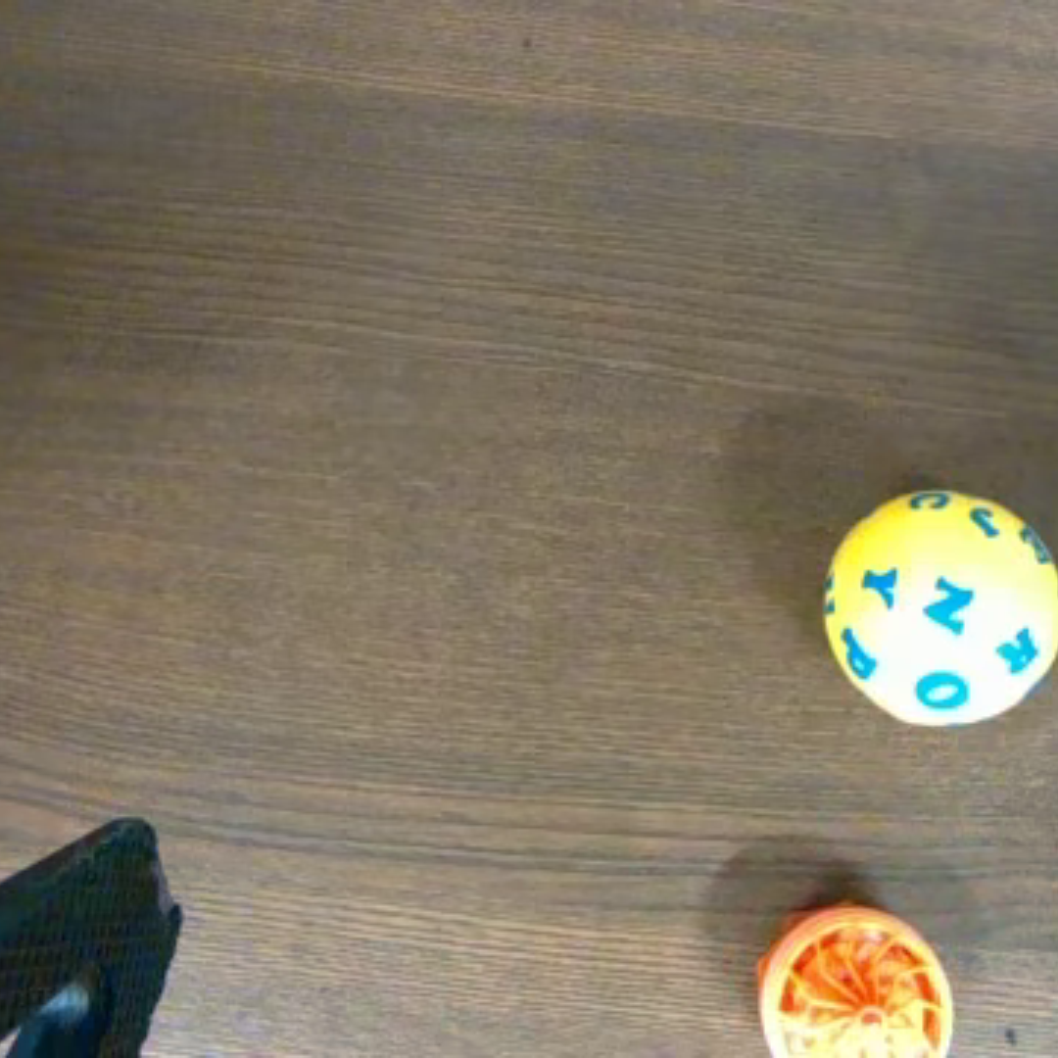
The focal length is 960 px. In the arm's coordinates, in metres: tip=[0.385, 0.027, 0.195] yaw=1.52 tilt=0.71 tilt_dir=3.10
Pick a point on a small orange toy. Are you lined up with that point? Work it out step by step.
Small orange toy: pixel (853, 985)
Where the gripper would land, going straight down: (631, 810)
Offset right in the picture ≈ 0.061 m
Offset up in the picture ≈ -0.045 m
Picture right, in the arm's axes = (cos(yaw), sin(yaw)) = (cos(1.52), sin(1.52)) = (0.051, 0.999)
Picture up, in the arm's axes = (-sin(yaw), cos(yaw)) = (-0.999, 0.051)
Move = offset right × picture right + offset up × picture up = 0.061 × (0.051, 0.999) + (-0.045) × (-0.999, 0.051) = (0.048, 0.059) m
New position = tip + move = (0.385, 0.027) + (0.048, 0.059) = (0.433, 0.086) m
Distance to move = √(0.048² + 0.059²) = 0.076 m
Lined up (within 0.02 m)? 0.076 ≥ 0.02, so no
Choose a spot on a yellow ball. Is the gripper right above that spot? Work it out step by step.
Yellow ball: pixel (944, 612)
Where the gripper would land, going straight down: (631, 810)
Offset right in the picture ≈ 0.081 m
Offset up in the picture ≈ 0.051 m
Picture right, in the arm's axes = (cos(yaw), sin(yaw)) = (cos(1.52), sin(1.52)) = (0.051, 0.999)
Picture up, in the arm's axes = (-sin(yaw), cos(yaw)) = (-0.999, 0.051)
Move = offset right × picture right + offset up × picture up = 0.081 × (0.051, 0.999) + 0.051 × (-0.999, 0.051) = (-0.047, 0.084) m
New position = tip + move = (0.385, 0.027) + (-0.047, 0.084) = (0.338, 0.111) m
Distance to move = √((-0.047)² + 0.084²) = 0.096 m
Lined up (within 0.02 m)? 0.096 ≥ 0.02, so no
